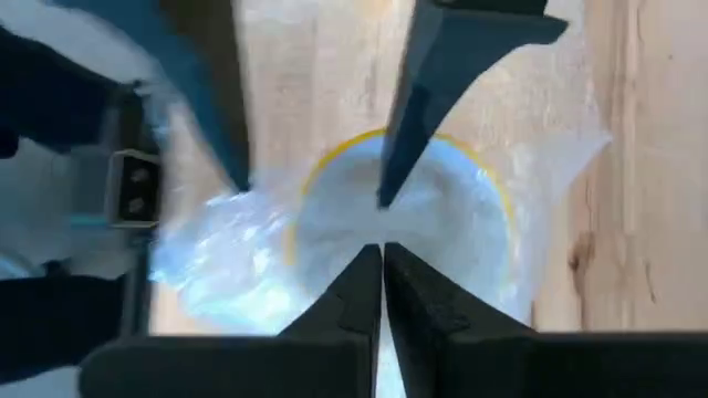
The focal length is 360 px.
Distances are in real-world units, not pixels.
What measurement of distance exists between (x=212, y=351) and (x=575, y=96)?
0.280 metres

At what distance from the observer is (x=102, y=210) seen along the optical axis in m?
0.195

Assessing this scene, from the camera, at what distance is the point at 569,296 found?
233 millimetres

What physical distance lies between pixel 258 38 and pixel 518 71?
0.601 feet

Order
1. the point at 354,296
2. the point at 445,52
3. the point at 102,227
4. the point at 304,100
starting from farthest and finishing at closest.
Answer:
the point at 304,100
the point at 102,227
the point at 445,52
the point at 354,296

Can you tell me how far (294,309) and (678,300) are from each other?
0.250 meters

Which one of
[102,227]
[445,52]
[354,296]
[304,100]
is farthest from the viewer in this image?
[304,100]

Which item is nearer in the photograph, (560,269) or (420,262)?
(420,262)

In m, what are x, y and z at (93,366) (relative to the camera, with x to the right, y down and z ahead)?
(-0.025, 0.016, 0.033)

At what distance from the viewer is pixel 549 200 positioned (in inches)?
9.38

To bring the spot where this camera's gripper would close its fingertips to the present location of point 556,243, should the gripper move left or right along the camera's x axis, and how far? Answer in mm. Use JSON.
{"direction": "right", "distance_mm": 123}

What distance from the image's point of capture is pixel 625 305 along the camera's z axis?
0.759 feet

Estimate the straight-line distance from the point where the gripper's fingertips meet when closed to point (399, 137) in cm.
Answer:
3.8

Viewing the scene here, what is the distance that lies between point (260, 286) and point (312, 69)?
0.504ft

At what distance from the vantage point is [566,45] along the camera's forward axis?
0.246 m

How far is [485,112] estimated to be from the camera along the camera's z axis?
0.801 feet

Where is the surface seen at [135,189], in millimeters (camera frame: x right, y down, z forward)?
(-129, -6, 209)

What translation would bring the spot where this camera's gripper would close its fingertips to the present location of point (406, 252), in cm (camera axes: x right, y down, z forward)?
(0.3, -0.5, -1.3)

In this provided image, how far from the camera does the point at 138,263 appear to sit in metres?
0.243

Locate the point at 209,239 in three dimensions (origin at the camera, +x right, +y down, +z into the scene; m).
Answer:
(-0.099, 0.026, 0.243)

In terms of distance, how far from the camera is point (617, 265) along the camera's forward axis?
0.233m

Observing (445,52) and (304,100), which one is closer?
(445,52)

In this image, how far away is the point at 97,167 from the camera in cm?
19.7

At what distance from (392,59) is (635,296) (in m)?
0.226

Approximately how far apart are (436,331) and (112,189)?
20.3cm

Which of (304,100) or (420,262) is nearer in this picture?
(420,262)

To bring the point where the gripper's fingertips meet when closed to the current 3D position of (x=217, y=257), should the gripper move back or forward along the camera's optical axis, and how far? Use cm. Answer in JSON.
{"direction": "forward", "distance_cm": 13.3}
